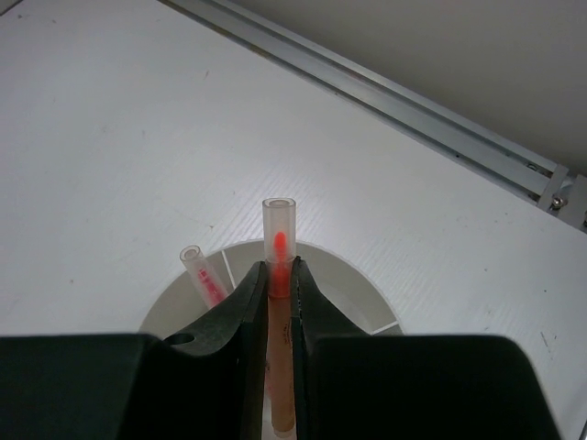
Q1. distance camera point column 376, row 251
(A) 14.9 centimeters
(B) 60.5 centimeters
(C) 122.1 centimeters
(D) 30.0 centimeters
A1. D

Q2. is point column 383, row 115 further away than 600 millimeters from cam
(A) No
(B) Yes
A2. A

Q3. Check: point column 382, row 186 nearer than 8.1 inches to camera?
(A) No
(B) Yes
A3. A

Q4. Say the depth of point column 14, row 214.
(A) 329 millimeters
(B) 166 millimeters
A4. A

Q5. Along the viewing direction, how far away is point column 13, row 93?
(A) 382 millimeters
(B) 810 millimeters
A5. A

